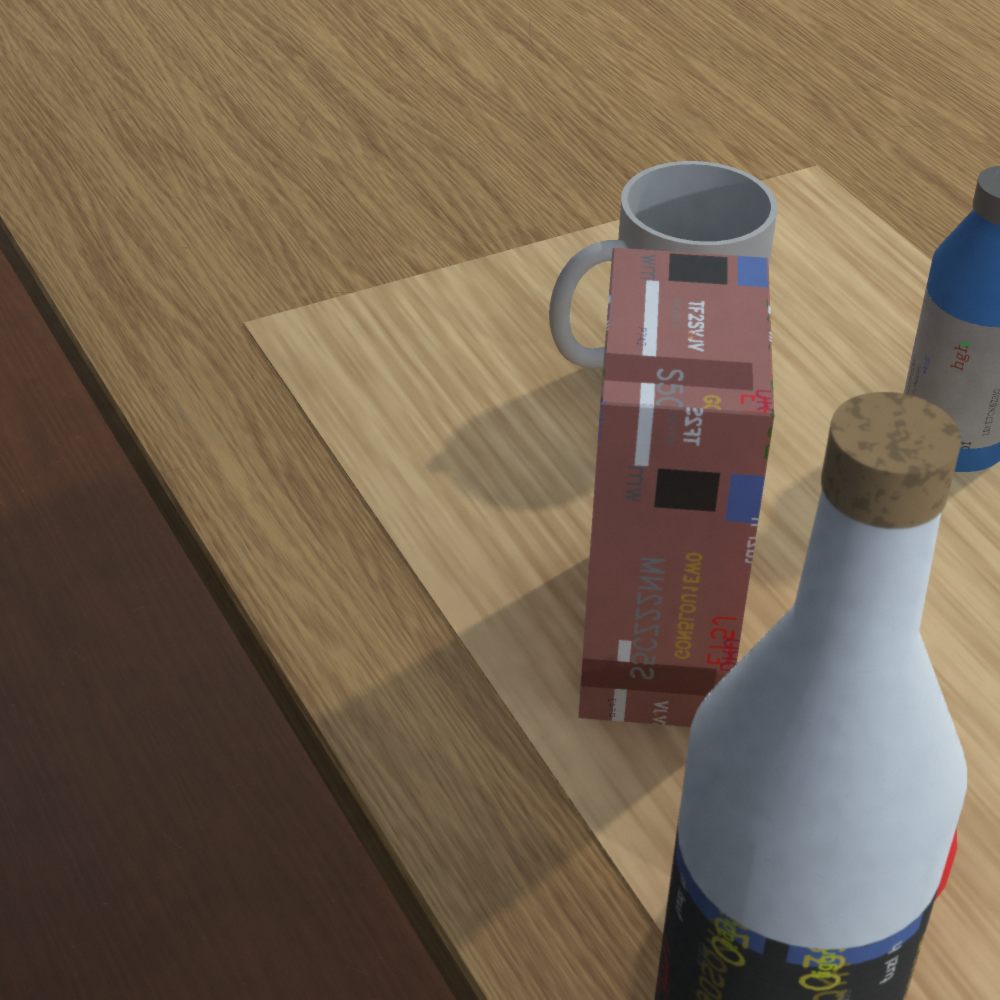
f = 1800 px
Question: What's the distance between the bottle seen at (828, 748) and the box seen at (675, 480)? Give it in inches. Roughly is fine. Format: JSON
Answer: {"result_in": 8}

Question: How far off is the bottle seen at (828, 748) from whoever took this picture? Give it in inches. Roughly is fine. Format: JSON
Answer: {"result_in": 18}

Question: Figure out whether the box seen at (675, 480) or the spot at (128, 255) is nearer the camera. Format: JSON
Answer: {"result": "box seen at (675, 480)"}

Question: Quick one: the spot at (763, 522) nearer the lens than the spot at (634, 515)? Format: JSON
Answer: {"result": false}

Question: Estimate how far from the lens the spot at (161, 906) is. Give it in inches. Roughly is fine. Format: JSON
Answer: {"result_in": 64}

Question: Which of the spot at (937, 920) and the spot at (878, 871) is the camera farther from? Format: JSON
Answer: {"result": "spot at (937, 920)"}

